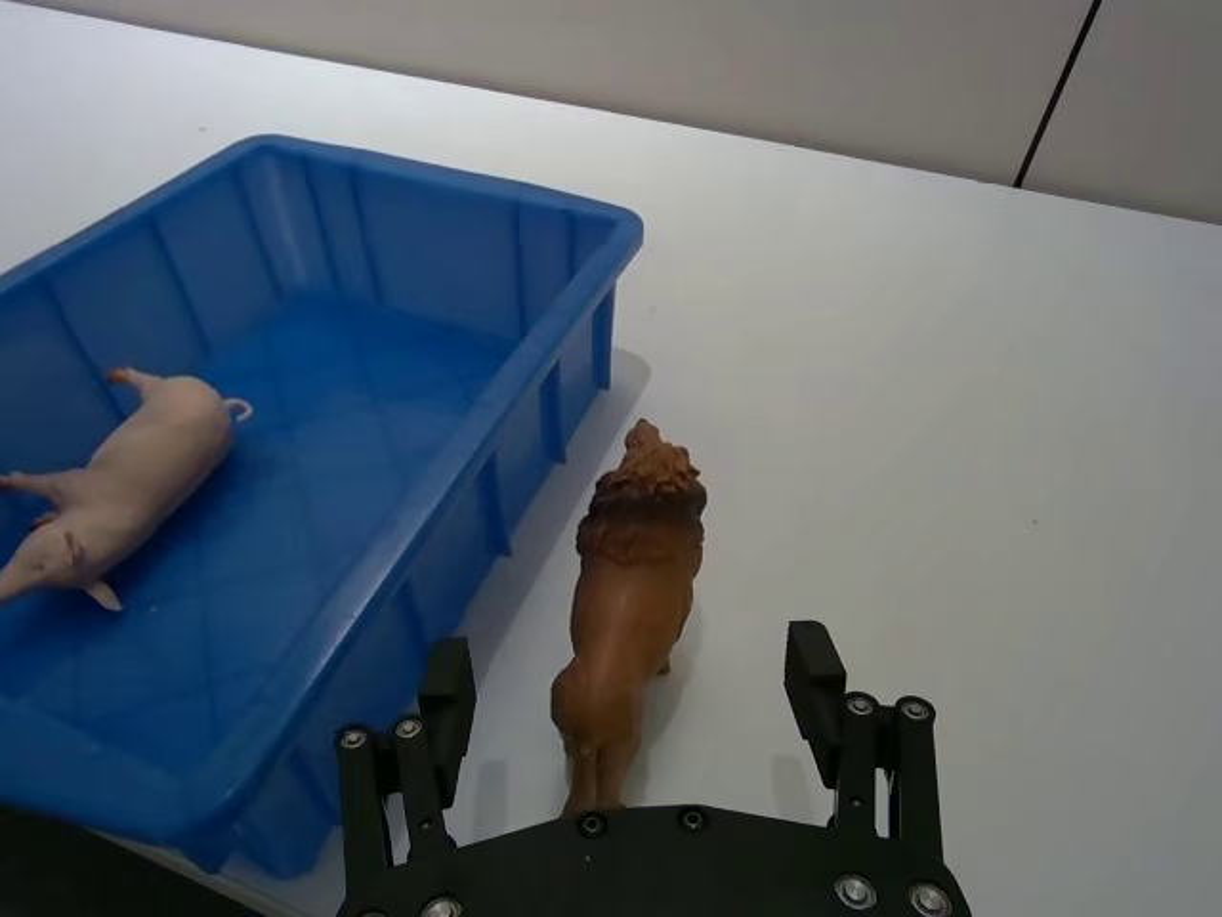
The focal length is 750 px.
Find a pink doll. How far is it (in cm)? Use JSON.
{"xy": [130, 480], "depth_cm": 23.8}
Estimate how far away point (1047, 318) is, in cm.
37.1
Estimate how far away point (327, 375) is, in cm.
31.7
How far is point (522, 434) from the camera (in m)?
0.24
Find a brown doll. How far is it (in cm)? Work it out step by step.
Location: (627, 595)
Opposite edges: (571, 613), (682, 631)
Apparent size = √((682 - 571)² + (631 - 613)²) = 112 px
Physical size ≈ 2.9 cm
Depth = focal length · physical size / apparent size = 750 · 2.9 / 112 = 19.4 cm
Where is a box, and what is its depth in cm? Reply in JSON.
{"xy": [424, 249], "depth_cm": 32.0}
